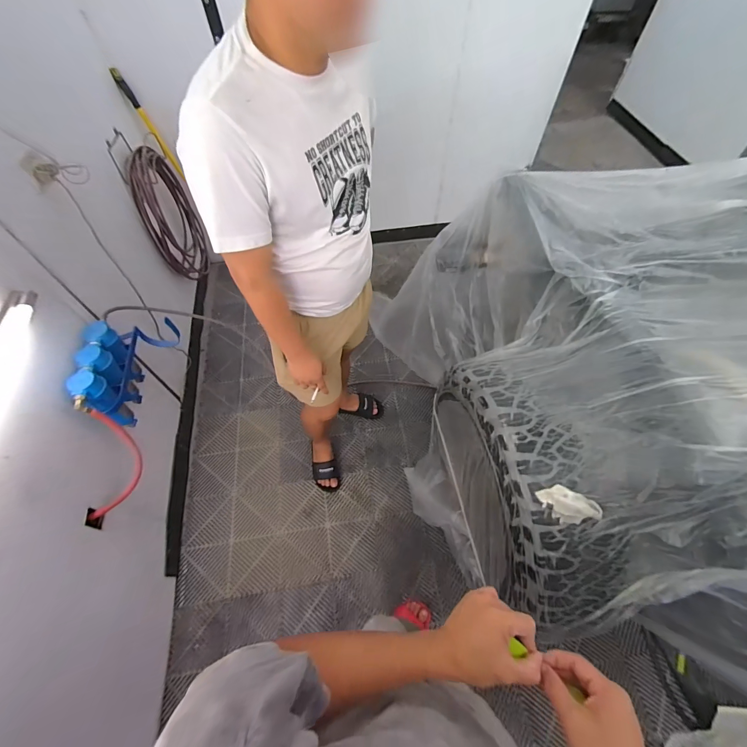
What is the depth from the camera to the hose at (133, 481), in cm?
102.6
